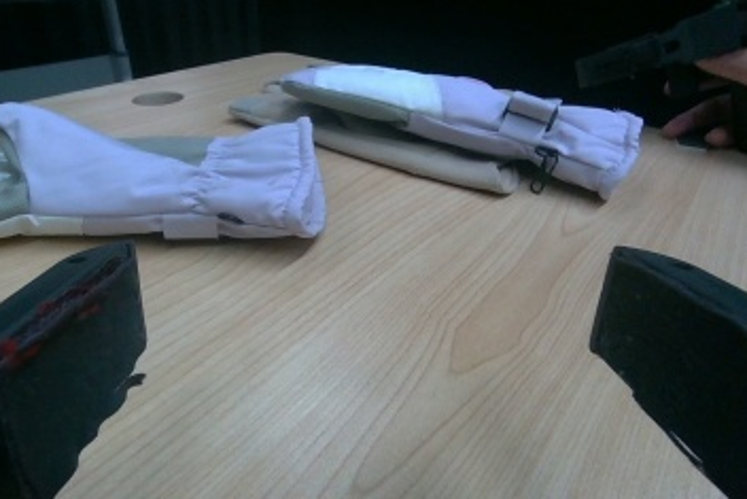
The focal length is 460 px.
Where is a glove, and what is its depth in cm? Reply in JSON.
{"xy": [578, 141], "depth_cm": 27.7}
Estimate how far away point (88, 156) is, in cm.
23.3
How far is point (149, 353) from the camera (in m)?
0.17
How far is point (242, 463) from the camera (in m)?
0.14
